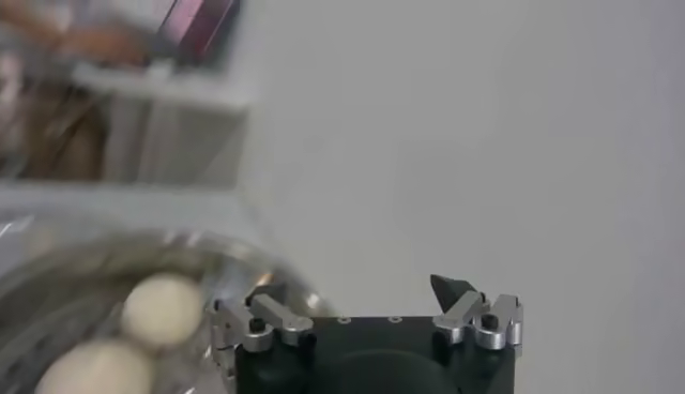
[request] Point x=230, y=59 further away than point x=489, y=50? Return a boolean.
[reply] True
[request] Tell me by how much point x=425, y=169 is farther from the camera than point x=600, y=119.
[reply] 6.7 in
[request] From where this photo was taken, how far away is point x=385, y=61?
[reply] 23.8 in
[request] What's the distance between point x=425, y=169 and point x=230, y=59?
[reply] 28.5 in
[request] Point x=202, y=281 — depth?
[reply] 16.2 in
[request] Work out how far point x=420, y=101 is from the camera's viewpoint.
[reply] 21.6 in
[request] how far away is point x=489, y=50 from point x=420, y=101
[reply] 4.7 in
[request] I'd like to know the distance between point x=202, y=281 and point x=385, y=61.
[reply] 17.8 in
